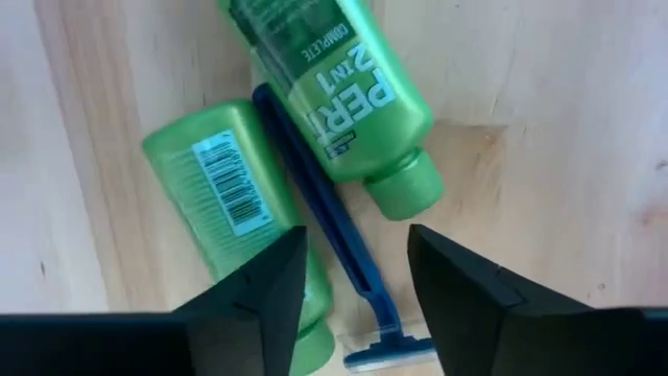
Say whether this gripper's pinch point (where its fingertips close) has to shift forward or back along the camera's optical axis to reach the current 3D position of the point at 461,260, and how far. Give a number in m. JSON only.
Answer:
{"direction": "back", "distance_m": 0.027}

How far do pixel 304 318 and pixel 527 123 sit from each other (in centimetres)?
9.7

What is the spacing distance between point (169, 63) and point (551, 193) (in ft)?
0.465

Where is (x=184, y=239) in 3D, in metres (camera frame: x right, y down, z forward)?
(-0.059, 0.020, 0.135)

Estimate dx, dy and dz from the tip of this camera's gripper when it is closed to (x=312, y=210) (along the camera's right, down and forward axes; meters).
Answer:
(-0.017, -0.011, 0.005)

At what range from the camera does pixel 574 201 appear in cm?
11.9

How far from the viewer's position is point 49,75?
0.121 metres

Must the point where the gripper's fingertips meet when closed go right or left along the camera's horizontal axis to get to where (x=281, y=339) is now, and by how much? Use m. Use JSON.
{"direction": "left", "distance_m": 0.022}

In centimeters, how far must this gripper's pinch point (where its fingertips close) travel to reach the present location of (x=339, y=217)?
1.3

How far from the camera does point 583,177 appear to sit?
117 mm

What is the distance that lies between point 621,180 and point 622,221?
1.6 cm

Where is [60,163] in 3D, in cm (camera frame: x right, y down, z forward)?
(-10.5, -1.0, 13.0)

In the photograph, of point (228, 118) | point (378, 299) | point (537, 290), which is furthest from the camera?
point (378, 299)

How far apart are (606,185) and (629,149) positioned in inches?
0.53

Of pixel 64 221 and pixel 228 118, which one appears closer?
pixel 228 118

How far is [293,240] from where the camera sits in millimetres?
94

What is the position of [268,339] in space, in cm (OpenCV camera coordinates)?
(-1.2, 2.9, 6.4)

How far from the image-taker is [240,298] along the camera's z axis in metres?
0.063

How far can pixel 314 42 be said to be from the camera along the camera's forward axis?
0.282 feet

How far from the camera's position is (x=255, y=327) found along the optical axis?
0.056 m

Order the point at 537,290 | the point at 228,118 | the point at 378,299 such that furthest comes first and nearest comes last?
1. the point at 378,299
2. the point at 228,118
3. the point at 537,290

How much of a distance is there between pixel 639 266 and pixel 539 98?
0.244ft

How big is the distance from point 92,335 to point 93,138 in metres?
0.117

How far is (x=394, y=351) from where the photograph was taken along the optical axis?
121 millimetres

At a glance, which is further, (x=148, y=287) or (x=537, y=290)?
(x=148, y=287)

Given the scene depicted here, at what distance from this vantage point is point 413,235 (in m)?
0.109

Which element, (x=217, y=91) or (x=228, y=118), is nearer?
(x=228, y=118)
